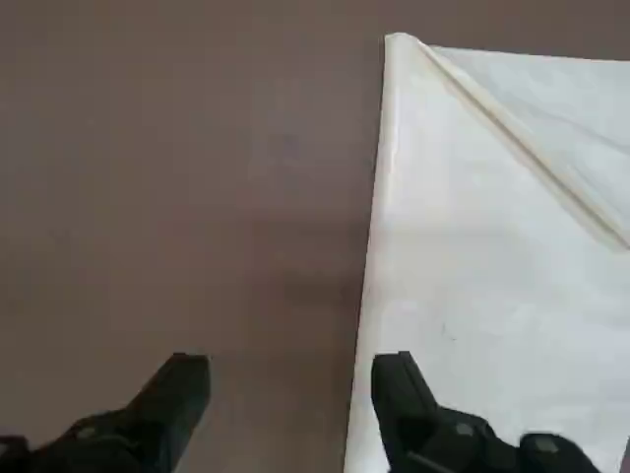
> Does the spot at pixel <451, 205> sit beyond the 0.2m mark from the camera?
Yep.
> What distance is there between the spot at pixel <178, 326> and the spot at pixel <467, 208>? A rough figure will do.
0.45m.
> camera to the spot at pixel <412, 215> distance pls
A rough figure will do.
0.53m.
